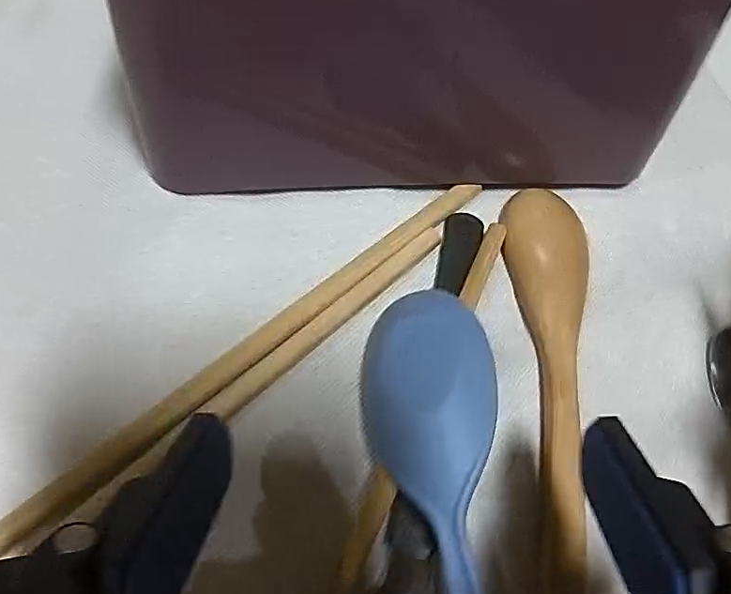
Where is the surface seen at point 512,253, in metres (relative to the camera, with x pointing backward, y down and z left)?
(-0.173, -0.013, -0.045)

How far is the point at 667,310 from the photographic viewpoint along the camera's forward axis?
0.171 m

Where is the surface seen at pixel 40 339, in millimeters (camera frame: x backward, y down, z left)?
(-147, 13, 93)

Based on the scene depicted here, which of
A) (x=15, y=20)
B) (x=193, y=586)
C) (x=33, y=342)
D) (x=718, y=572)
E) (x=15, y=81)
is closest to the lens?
(x=718, y=572)

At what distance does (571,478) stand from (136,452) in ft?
0.360

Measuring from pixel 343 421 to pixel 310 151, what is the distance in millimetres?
78

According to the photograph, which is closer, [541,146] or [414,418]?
[414,418]

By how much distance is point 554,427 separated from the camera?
145 millimetres

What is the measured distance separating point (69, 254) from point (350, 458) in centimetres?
10.3

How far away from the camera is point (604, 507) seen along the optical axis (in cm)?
9.4

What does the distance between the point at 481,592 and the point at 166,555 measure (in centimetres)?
8.1

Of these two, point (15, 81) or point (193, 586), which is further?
point (15, 81)

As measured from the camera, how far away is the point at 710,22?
0.133 m

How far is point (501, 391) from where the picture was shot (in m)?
0.153

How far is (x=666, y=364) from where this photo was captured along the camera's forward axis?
0.161 m

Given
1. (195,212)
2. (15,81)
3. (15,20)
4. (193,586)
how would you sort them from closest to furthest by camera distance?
(193,586)
(195,212)
(15,81)
(15,20)

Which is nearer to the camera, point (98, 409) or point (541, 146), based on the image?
point (98, 409)

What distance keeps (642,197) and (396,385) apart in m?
0.126

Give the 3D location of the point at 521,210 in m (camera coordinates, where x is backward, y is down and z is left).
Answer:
(-0.179, -0.027, -0.050)

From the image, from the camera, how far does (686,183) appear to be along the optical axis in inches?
7.96

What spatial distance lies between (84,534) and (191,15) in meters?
0.112

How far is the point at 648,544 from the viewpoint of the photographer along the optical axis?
75 millimetres

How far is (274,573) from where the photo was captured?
0.408 feet
